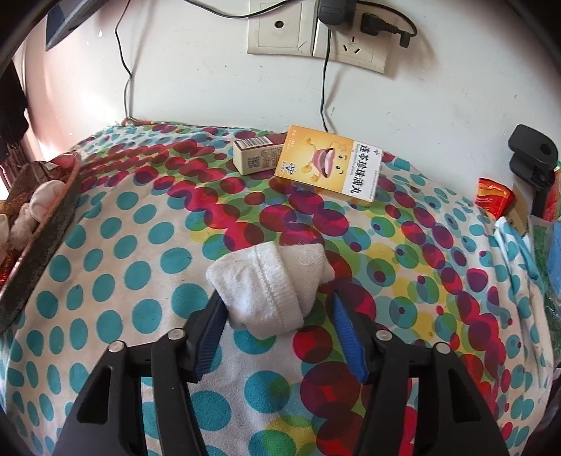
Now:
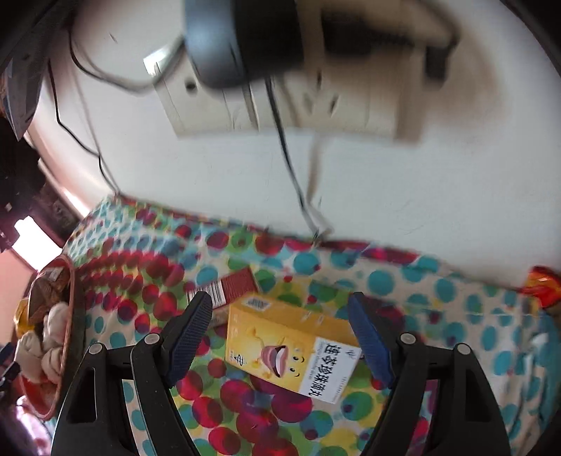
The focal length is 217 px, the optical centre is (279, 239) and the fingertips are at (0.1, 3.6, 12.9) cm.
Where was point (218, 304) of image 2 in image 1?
[266, 144]
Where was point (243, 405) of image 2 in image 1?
[286, 224]
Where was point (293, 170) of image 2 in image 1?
[324, 85]
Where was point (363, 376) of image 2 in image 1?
[379, 206]
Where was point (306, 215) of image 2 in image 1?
[322, 118]
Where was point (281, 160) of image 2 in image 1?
[320, 76]
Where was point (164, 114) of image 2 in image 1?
[246, 35]
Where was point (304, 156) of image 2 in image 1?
[331, 78]
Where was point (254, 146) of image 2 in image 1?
[303, 67]
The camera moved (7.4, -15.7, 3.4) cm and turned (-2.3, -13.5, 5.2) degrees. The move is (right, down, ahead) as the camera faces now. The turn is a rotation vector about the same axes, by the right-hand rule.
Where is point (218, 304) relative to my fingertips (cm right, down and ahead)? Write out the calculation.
Match in image 1: (266, 144)
Lens distortion: too large to triangulate
Depth by eye ≈ 16.4 cm
Right of the camera ≈ -4.9 cm
Down from the camera ≈ 5.2 cm
Offset = (right, down, depth) − fingertips = (-4.9, 5.2, 16.4) − (0.1, 3.6, 12.9) = (-5.0, 1.6, 3.5) cm
Between the fingers? no
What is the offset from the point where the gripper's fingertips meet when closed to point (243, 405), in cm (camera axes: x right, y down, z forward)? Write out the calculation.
Match in image 1: (286, 224)
Lens distortion: too large to triangulate
Depth by eye ≈ 13.7 cm
Right of the camera ≈ -2.9 cm
Down from the camera ≈ 13.5 cm
Offset = (right, down, depth) − fingertips = (-2.9, 13.5, 13.7) − (0.1, 3.6, 12.9) = (-3.0, 9.9, 0.8) cm
Between the fingers? no
